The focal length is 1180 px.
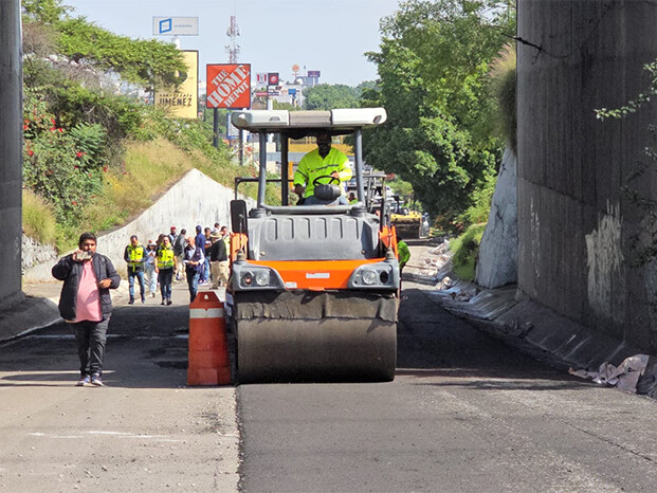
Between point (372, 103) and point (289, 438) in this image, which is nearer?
point (289, 438)

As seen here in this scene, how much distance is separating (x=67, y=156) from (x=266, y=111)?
26.5 metres

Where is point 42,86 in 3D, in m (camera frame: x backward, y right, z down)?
(-43.62, -10.56, -5.93)

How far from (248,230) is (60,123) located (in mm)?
33034

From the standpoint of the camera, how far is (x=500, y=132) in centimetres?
3156

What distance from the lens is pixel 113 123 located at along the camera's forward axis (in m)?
46.7

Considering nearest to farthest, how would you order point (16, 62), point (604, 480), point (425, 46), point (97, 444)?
point (604, 480) → point (97, 444) → point (16, 62) → point (425, 46)

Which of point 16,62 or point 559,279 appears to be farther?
point 16,62

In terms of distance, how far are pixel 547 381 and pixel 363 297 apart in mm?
2781

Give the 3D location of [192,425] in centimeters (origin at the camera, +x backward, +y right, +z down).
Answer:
(-1052, -122, 160)

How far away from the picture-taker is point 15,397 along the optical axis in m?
12.8

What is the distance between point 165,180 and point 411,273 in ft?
40.3

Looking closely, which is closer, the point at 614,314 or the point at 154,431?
the point at 154,431

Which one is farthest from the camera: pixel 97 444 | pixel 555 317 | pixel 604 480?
pixel 555 317

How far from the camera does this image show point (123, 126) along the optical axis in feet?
154

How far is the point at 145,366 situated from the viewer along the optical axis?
1616 centimetres

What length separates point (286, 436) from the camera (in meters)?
9.69

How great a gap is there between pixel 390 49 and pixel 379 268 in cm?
6117

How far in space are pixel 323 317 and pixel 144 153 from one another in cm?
4320

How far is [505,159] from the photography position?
35.8m

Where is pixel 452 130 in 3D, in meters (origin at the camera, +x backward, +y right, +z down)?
(-72.77, 7.68, -7.18)

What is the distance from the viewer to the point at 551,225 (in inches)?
869

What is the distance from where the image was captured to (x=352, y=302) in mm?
12880
